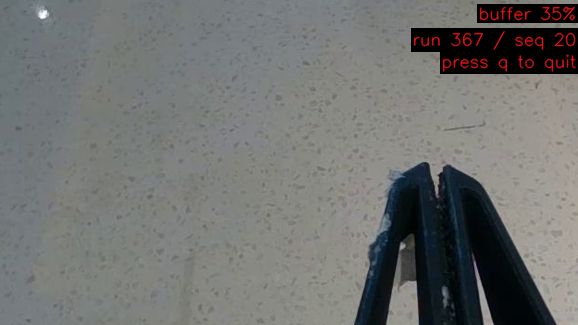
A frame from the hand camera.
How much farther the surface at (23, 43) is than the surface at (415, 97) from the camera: 0.073 meters.
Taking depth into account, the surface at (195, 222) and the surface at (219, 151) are 0.048 meters apart.
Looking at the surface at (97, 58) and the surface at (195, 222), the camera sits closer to the surface at (195, 222).
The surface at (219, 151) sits 0.367 meters from the camera.
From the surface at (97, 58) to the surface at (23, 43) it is 0.056 meters.
